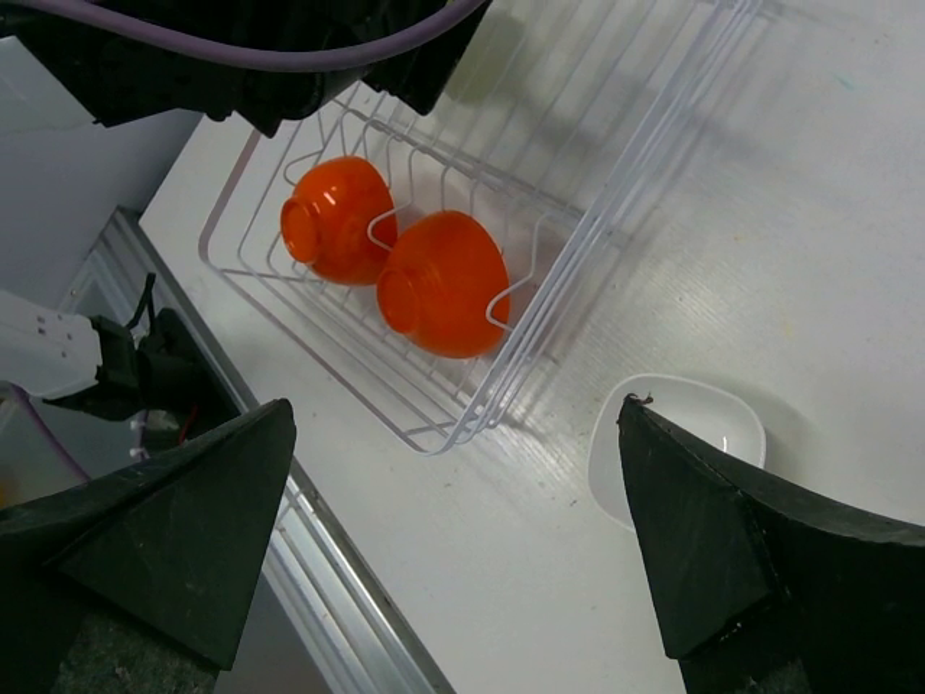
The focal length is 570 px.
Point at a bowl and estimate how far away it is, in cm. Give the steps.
Position in the image: (338, 224)
Endpoints: (312, 268), (376, 172)
Size in pixels = √((376 − 312)² + (268 − 172)²) = 115 px
True size ≈ 9.3 cm
Distance from the camera = focal length × true size / size in pixels = 570 × 9.3 / 115 = 46.1 cm
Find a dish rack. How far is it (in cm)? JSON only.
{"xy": [554, 126], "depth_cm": 47.3}
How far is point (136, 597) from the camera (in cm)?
8.2
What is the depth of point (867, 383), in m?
0.349
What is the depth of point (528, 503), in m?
0.443
